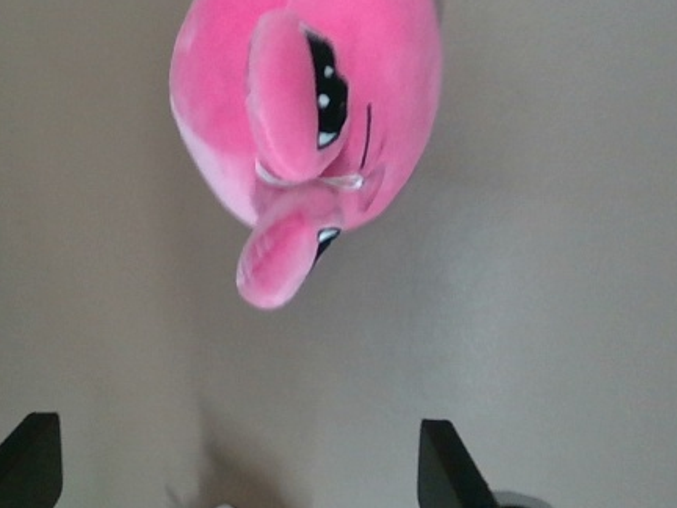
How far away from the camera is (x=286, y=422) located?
0.549 meters

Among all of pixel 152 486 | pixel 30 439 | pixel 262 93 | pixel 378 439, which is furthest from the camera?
pixel 152 486

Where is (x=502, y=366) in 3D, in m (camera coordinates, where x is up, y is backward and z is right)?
(-0.084, -0.473, 0.122)

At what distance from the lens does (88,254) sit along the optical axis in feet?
1.656

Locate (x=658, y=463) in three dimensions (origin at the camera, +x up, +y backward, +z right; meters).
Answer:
(-0.156, -0.486, 0.239)

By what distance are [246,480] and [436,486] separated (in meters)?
0.504

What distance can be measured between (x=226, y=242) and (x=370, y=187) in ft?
0.647

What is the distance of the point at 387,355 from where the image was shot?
490 millimetres

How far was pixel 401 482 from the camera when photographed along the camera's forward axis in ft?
1.822

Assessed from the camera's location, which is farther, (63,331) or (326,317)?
(63,331)

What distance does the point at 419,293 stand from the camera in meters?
0.458

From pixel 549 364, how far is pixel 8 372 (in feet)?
1.692

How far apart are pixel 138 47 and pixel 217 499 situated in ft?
1.483

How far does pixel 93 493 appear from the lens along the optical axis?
2.202 feet

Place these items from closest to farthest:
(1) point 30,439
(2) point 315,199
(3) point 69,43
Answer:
(1) point 30,439 < (2) point 315,199 < (3) point 69,43

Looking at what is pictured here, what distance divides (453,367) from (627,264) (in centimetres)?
14.5

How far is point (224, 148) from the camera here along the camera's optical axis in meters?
0.291

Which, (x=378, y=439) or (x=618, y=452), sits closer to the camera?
(x=618, y=452)

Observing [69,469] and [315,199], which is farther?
[69,469]

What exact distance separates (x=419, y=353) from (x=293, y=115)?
29.6cm

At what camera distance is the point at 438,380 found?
1.612 feet

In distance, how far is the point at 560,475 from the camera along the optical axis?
20.16 inches

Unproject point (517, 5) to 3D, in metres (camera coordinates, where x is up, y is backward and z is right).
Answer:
(0.144, -0.354, 0.103)
